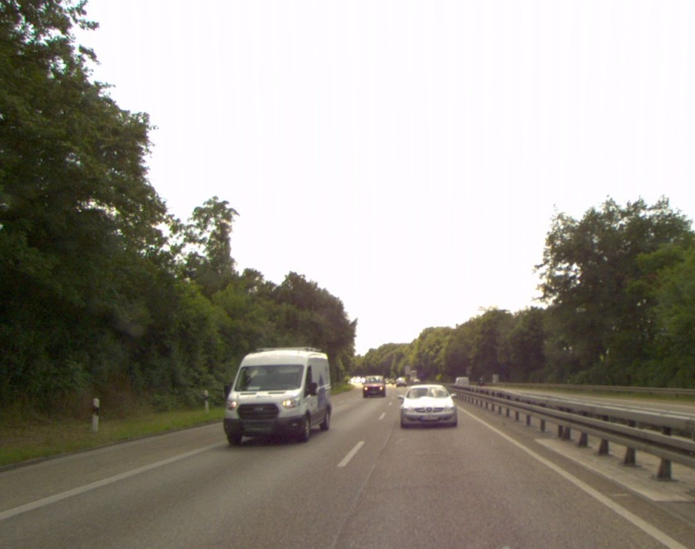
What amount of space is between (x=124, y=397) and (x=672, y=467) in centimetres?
1944

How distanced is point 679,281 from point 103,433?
1378 inches

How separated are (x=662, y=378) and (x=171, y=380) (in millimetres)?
35665

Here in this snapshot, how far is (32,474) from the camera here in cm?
1156

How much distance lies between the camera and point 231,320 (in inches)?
1536

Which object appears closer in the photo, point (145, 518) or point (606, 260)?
point (145, 518)

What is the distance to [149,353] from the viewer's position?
2710 centimetres

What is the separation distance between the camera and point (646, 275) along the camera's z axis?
49.0m

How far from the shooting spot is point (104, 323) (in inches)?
1052

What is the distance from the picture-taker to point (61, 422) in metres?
18.1

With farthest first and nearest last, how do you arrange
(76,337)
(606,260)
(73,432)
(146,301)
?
(606,260) > (146,301) > (76,337) > (73,432)

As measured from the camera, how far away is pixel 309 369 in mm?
15374

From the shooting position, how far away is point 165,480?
999 cm

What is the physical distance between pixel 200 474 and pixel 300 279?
71.6 metres

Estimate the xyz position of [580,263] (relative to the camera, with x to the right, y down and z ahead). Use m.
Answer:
(21.92, -0.95, 52.13)

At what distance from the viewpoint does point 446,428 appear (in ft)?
57.7

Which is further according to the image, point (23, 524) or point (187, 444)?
point (187, 444)

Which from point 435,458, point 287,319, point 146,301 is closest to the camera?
point 435,458

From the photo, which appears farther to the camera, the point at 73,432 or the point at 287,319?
the point at 287,319

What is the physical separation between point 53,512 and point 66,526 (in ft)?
3.54

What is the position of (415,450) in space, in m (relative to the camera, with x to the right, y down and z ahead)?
(1.62, 4.08, 12.75)

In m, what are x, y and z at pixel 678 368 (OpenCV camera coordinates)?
(24.76, 6.82, 39.40)

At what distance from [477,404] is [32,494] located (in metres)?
24.7
